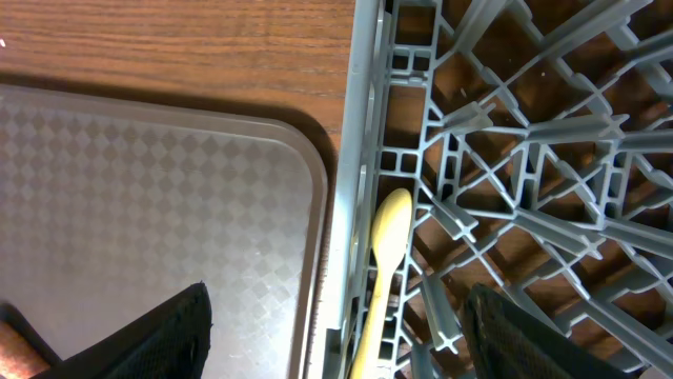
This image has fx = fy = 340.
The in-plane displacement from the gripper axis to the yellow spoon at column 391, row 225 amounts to 4 centimeters to the right and 4 centimeters down.
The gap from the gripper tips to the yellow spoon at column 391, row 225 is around 13 centimeters.
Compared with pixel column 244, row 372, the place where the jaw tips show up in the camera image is higher.
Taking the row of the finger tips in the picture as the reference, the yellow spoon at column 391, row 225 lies above it.
